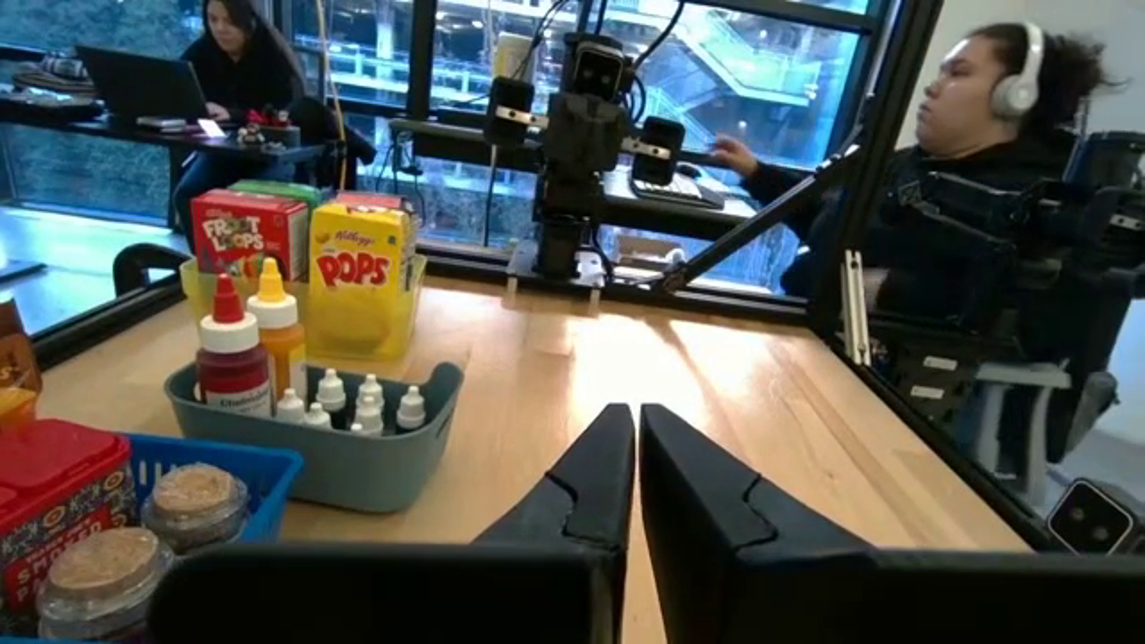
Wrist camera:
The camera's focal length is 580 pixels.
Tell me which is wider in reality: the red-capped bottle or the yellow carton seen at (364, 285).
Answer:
the yellow carton
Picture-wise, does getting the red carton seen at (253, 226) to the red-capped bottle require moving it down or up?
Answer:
down
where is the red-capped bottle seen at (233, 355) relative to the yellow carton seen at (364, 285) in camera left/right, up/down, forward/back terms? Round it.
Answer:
0in to the left / 2in down / 7in back
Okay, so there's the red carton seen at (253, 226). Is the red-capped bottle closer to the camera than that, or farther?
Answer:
closer
